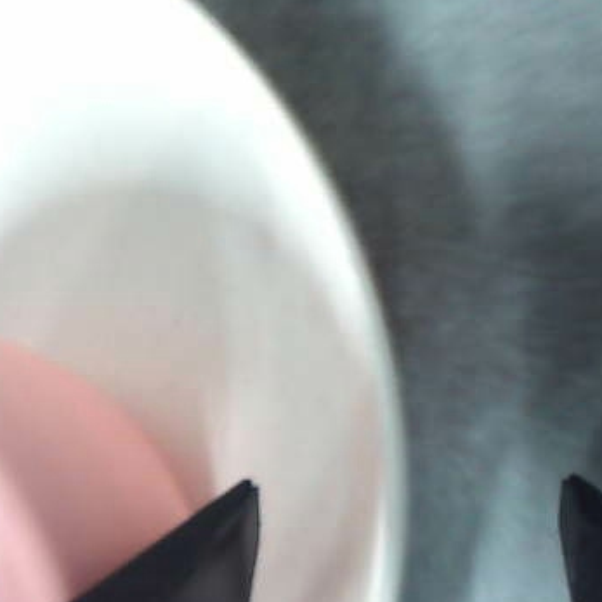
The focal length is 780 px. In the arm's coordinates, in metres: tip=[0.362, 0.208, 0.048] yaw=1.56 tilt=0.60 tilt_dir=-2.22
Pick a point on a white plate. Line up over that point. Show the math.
White plate: at (77, 179)
Going straight down, the gripper lands at: (452, 484)
Error right in the picture ≈ -0.081 m
Error up in the picture ≈ 0.056 m
Picture right, in the arm's axes = (cos(yaw), sin(yaw)) = (cos(1.56), sin(1.56)) = (0.011, 1.000)
Picture up, in the arm's axes = (-sin(yaw), cos(yaw)) = (-1.000, 0.011)
Move = error right × picture right + error up × picture up = -0.081 × (0.011, 1.000) + 0.056 × (-1.000, 0.011) = (-0.057, -0.080) m
Goal = tip + move = (0.362, 0.208) + (-0.057, -0.080) = (0.305, 0.128) m
Distance to move = √((-0.057)² + (-0.080)²) = 0.098 m
Lined up already (within 0.02 m)? 0.098 ≥ 0.02, so no
